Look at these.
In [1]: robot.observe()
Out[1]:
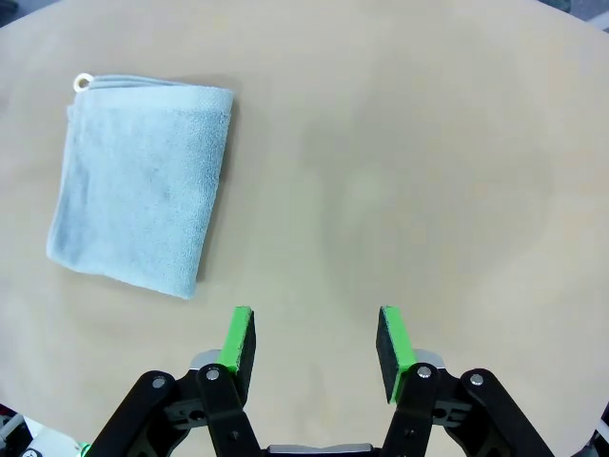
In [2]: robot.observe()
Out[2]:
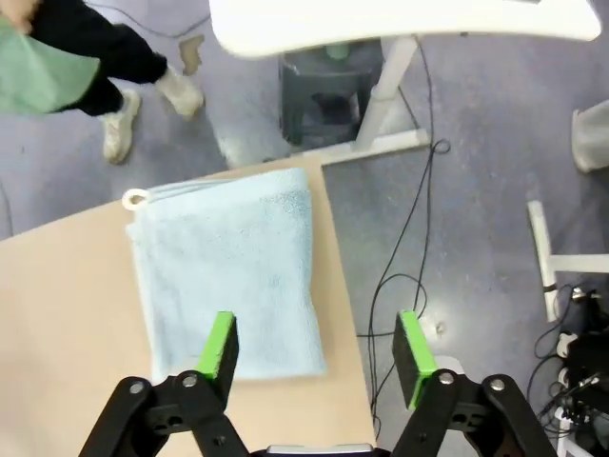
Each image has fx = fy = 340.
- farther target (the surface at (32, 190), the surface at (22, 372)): surface at (32, 190)
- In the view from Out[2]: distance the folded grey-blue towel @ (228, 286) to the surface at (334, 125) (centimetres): 100.2
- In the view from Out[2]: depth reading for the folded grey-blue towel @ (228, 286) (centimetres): 29.4
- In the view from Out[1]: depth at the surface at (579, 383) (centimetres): 31.5
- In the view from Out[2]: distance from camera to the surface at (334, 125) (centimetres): 117.8
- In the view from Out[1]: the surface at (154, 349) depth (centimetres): 32.8
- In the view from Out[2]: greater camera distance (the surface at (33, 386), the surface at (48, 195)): surface at (48, 195)
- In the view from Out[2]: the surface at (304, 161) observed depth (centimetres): 32.8
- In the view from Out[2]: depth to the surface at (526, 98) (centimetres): 121.5
